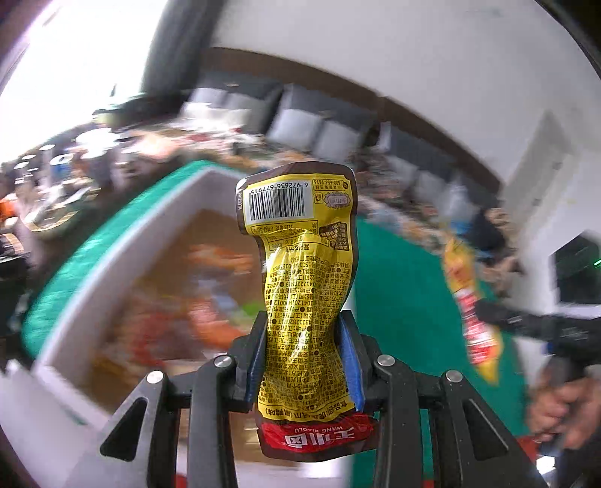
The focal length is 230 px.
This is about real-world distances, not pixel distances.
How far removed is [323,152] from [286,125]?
29.2 cm

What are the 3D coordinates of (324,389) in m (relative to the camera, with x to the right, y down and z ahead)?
(0.009, 0.059, 0.093)

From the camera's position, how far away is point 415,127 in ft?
4.208

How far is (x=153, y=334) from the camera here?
245 mm

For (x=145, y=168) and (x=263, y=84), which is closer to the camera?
(x=145, y=168)

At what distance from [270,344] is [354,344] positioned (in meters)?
0.037

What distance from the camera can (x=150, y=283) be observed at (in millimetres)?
313

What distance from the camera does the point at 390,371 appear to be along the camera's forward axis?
0.226 feet

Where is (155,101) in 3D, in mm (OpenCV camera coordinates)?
(-964, -1012, 1018)

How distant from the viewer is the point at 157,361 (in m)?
0.224

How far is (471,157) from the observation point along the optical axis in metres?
1.324

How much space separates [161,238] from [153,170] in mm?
535

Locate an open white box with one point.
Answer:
(124, 240)

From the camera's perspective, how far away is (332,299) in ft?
0.344

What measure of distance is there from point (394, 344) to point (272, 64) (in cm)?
168.7

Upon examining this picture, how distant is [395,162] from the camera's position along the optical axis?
1.310 m

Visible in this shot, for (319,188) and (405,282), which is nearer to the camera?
(319,188)

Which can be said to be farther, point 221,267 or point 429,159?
point 429,159
